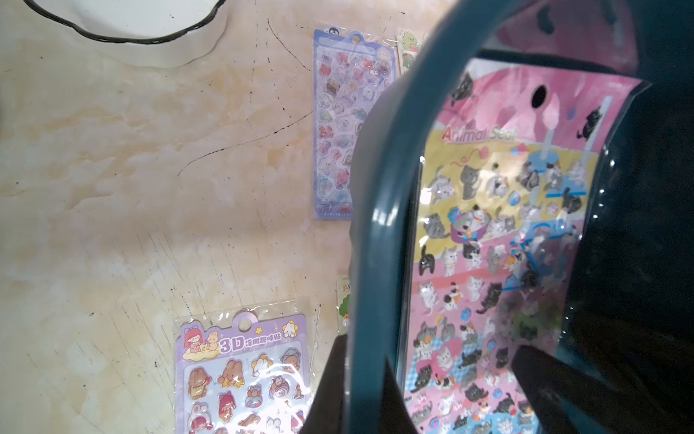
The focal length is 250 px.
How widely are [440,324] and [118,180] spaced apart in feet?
0.788

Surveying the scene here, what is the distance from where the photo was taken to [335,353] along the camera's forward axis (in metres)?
0.084

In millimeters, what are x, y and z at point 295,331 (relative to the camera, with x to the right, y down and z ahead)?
(-42, 88, 212)

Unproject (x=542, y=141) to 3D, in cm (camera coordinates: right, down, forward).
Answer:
(8.2, -3.0, 10.3)

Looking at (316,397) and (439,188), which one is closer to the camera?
(316,397)

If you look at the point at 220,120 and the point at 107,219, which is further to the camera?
the point at 220,120

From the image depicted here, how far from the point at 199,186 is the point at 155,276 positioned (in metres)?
0.071

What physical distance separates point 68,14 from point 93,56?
0.084 ft

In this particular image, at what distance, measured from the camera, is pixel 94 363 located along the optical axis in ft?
0.580

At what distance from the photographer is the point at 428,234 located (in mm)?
99

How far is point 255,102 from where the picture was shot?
233 millimetres

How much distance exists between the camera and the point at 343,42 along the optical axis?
268 mm

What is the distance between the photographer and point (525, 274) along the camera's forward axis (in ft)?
0.405

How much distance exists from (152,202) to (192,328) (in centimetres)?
9.5

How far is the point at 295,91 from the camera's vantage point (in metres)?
0.245

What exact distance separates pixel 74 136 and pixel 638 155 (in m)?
0.355

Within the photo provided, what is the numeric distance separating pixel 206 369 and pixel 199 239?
0.090 meters

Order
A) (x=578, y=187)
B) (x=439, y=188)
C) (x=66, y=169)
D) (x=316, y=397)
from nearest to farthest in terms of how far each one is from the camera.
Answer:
(x=316, y=397), (x=439, y=188), (x=578, y=187), (x=66, y=169)

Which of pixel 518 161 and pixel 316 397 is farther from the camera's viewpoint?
pixel 518 161

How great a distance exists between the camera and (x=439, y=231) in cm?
10.0

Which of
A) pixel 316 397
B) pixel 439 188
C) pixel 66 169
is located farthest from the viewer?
pixel 66 169

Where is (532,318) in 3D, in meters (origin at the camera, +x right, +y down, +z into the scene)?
(0.099, 0.050, 0.133)

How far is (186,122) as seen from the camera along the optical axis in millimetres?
215
